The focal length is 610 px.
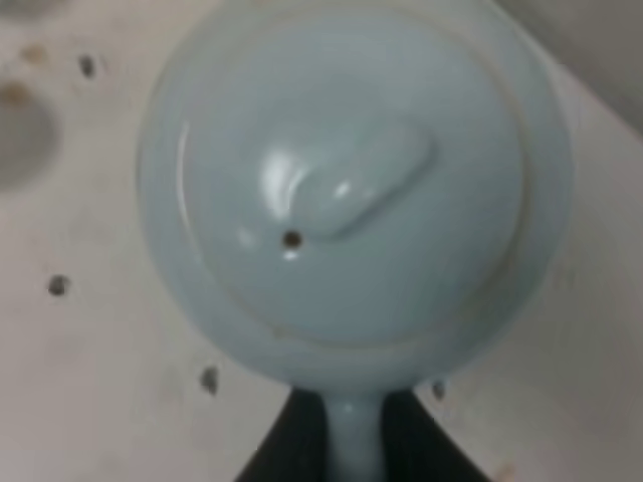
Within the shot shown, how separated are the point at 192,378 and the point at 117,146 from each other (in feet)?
0.396

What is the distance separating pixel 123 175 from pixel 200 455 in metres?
0.139

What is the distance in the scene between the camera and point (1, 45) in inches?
12.09

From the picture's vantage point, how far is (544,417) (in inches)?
12.50

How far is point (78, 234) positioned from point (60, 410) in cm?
8.1

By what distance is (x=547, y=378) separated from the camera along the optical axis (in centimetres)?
32.3

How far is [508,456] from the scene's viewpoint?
309 mm

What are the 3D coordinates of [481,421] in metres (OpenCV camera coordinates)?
(0.079, 0.090, 0.311)

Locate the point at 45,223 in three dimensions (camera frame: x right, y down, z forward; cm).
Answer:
(-13.2, -0.9, 29.3)

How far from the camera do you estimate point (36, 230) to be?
291 mm

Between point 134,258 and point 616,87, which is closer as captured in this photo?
point 134,258

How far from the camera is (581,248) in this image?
34.5 centimetres

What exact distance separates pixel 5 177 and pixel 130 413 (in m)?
0.126

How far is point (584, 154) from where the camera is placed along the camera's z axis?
359 mm

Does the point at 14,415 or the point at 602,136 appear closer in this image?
the point at 14,415

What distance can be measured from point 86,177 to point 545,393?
25.6 centimetres

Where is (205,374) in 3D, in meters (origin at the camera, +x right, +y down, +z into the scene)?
(-0.056, 0.063, 0.291)

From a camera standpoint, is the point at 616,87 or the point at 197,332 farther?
the point at 616,87

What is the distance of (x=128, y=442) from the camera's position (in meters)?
0.279

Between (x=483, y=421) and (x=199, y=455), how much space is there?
14.1 centimetres

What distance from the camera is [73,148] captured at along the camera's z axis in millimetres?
303
